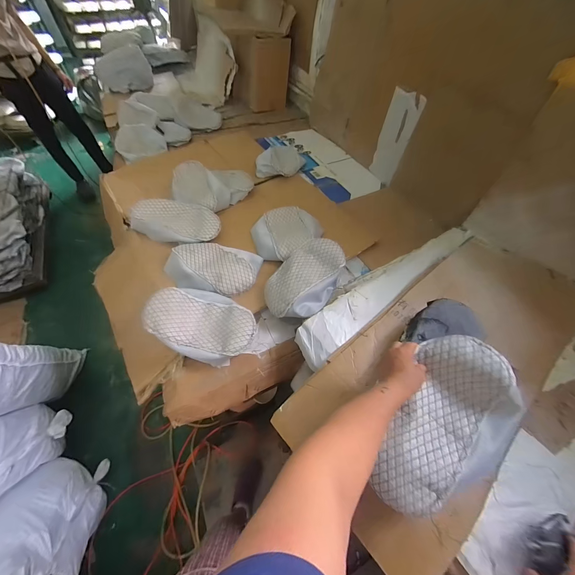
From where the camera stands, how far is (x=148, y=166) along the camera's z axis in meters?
1.246

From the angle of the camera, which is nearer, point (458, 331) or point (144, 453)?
point (458, 331)

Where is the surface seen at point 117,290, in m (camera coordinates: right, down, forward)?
(-0.605, 0.009, 0.933)

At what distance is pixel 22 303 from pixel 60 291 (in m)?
0.214

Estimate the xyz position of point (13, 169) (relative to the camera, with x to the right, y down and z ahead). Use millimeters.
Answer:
(-1901, -820, 1816)

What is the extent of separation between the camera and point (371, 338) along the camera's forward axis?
665 mm

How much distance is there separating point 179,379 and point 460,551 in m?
0.690

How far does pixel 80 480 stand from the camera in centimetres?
103.8

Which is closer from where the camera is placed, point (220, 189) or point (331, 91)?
point (220, 189)

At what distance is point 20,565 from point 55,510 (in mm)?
181

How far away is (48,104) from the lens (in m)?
1.845

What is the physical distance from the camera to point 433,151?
99.6cm

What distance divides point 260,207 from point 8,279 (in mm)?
1530

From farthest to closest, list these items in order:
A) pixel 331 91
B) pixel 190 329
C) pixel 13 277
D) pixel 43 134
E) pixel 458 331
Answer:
pixel 43 134 > pixel 13 277 > pixel 331 91 > pixel 190 329 > pixel 458 331

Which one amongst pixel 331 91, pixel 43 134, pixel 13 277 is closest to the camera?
pixel 331 91

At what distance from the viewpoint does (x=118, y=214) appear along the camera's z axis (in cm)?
108.6

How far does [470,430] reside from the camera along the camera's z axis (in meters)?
0.447

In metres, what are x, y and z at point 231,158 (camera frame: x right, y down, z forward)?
(-0.280, -0.645, 1.303)

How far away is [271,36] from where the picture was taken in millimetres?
1420

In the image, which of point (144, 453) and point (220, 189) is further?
point (144, 453)

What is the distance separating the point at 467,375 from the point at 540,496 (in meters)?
0.275

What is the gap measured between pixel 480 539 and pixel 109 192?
1.545m

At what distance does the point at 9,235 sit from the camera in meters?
1.481
